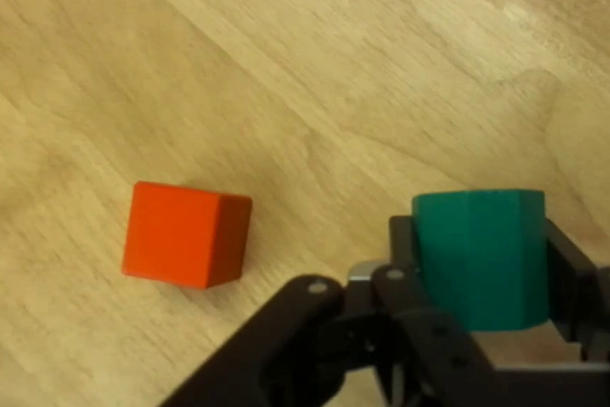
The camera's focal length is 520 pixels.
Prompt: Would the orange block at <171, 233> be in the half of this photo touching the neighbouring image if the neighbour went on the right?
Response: no

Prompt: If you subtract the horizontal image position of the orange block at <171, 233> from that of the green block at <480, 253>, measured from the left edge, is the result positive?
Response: yes

